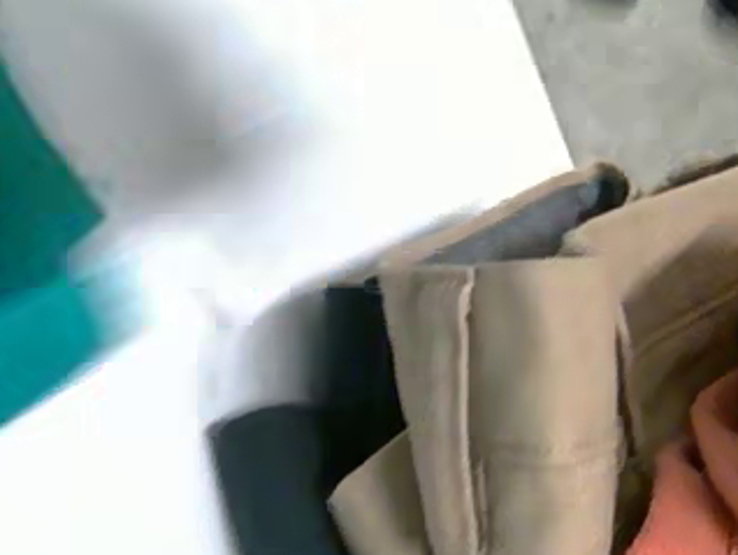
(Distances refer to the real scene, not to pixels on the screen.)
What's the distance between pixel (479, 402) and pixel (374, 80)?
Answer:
roughly 20.0 centimetres
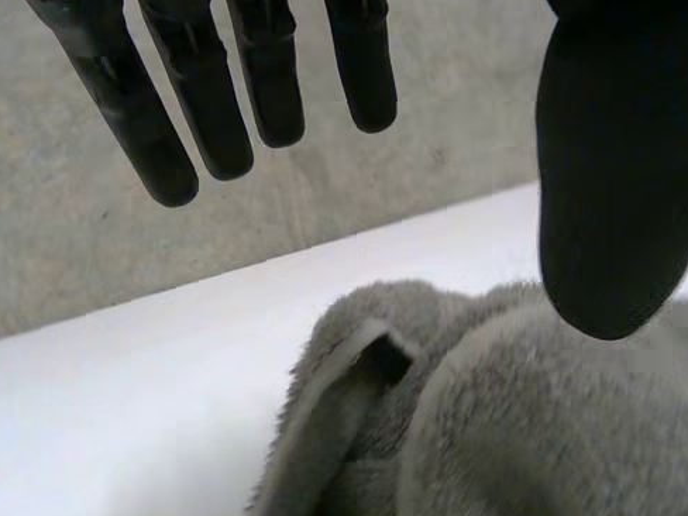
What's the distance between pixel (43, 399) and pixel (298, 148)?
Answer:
roughly 38.6 centimetres
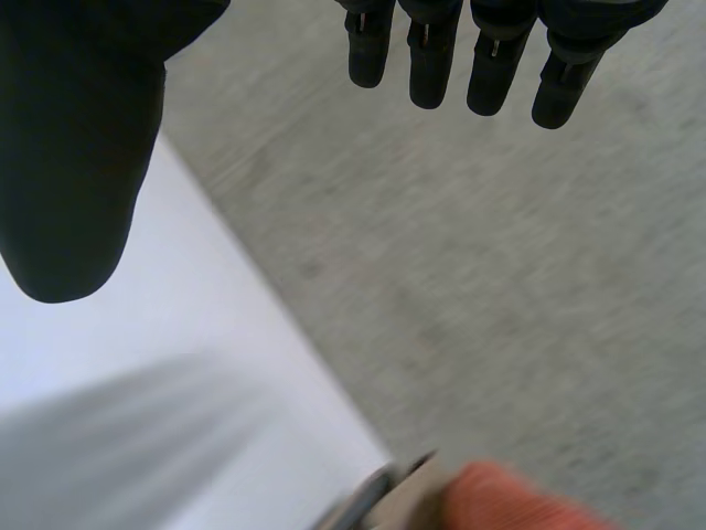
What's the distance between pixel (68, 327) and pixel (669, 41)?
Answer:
roughly 75.4 centimetres
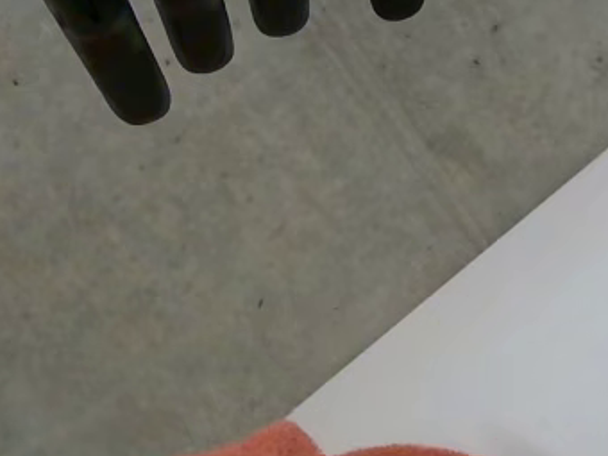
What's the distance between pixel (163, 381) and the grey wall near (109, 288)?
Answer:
roughly 9.7 centimetres
